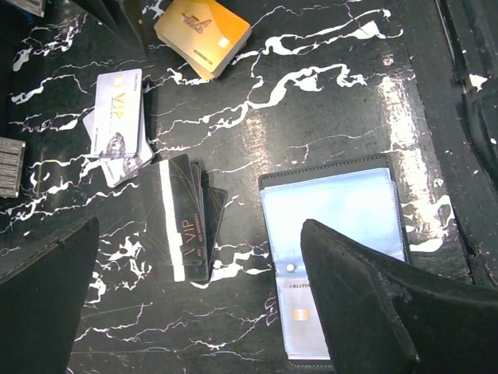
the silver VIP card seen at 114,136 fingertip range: 0.222 m.
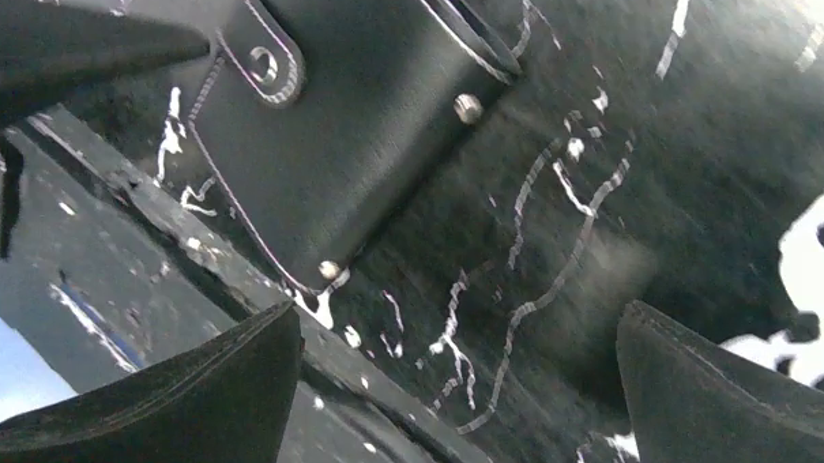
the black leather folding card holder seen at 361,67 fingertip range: 0.072 m.
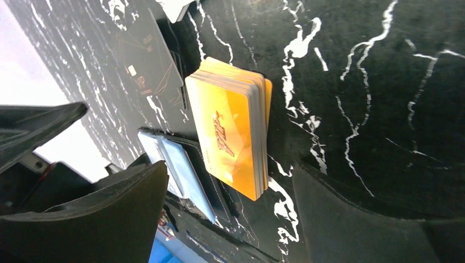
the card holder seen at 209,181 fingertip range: 0.099 m.
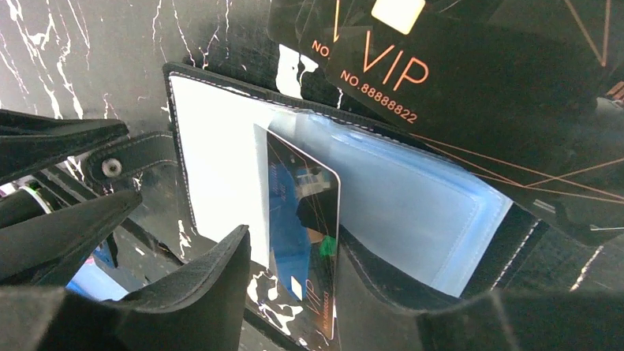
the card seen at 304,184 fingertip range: 0.026 m.
